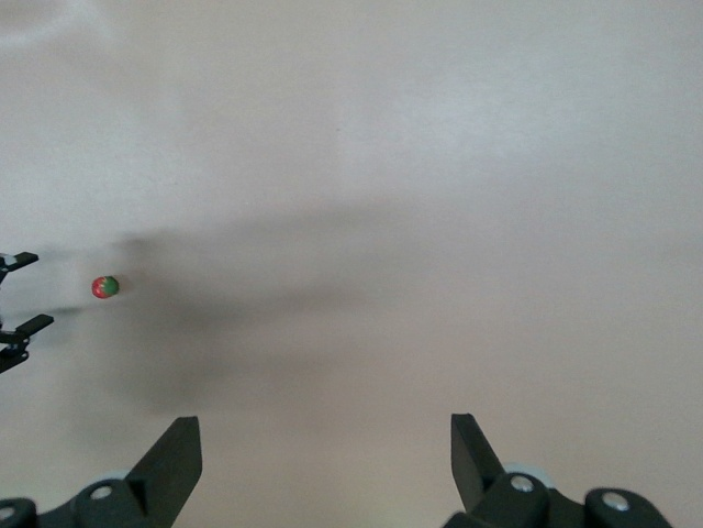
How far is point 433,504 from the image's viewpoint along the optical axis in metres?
0.653

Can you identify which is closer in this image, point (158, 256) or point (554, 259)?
point (554, 259)

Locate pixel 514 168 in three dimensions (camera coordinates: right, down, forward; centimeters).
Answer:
(19.8, -12.0, 52.3)

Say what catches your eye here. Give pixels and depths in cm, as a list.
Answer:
- lone strawberry (104, 287): 59.8 cm

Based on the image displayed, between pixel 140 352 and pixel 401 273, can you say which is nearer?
pixel 401 273

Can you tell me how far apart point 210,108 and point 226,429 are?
1.560 feet

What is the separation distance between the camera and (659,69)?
0.480m

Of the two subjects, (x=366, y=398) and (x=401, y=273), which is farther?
(x=366, y=398)

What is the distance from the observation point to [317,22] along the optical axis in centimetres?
51.0

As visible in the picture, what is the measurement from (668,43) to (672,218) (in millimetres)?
199

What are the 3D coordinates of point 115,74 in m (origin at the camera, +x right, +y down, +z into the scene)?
(-0.313, -0.251, 0.552)

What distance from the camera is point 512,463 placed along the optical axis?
24.20 inches

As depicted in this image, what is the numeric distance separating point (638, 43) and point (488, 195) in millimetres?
230

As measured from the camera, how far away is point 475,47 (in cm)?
49.7

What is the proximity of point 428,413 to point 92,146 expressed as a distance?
0.602m

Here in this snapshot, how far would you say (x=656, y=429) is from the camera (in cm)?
58.1

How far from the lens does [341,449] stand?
0.649 m

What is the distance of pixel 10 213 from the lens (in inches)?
24.31
